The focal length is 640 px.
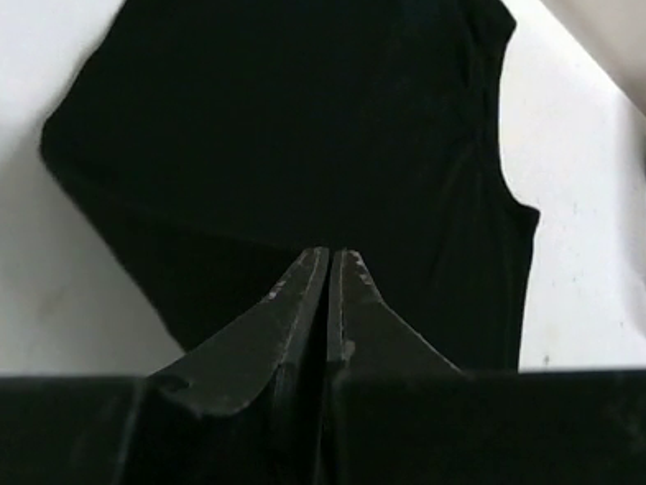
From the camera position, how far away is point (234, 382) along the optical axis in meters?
0.076

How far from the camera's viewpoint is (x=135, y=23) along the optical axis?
0.377 metres

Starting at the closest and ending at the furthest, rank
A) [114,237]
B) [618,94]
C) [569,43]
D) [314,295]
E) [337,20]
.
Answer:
[314,295] < [114,237] < [337,20] < [569,43] < [618,94]

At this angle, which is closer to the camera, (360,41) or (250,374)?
(250,374)

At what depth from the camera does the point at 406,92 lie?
536 millimetres

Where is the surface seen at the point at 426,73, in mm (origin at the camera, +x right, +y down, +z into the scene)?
(93, -151, 559)

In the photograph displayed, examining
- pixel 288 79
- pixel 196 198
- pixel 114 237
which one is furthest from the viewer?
pixel 288 79

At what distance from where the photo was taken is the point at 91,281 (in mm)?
340

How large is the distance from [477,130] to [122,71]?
346mm

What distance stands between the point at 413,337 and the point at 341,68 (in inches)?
16.65

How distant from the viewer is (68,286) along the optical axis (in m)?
0.332

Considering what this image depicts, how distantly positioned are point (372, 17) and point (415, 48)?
2.11 inches

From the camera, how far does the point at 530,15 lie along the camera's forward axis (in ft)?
2.348

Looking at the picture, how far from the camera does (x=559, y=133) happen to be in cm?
70.6

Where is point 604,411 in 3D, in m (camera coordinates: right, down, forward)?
(0.014, 0.008, 0.032)

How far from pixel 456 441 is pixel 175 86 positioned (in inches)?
15.08

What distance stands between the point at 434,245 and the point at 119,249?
0.863 ft

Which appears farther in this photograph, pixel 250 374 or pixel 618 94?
pixel 618 94

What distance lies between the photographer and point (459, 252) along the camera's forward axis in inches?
21.24

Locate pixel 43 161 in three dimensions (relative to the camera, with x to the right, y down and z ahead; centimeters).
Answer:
(-14.2, -4.1, 32.9)

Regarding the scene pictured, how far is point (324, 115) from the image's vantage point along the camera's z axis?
466 mm

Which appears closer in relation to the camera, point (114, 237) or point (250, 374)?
point (250, 374)

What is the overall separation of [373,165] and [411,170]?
0.148 feet
